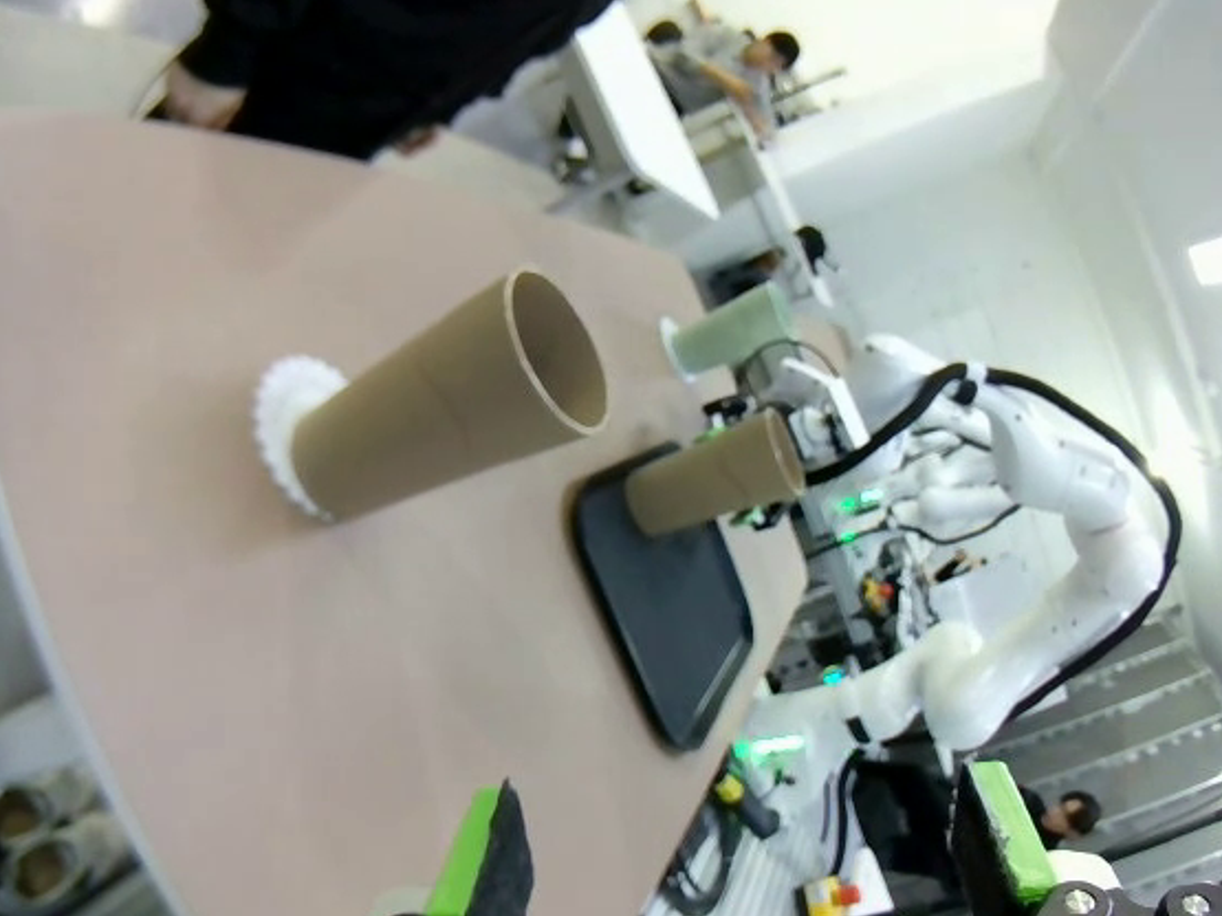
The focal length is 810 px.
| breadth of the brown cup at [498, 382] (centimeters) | 7.0 |
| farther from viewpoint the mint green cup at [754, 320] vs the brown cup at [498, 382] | mint green cup |
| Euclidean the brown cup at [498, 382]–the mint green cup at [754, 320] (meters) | 0.724 |
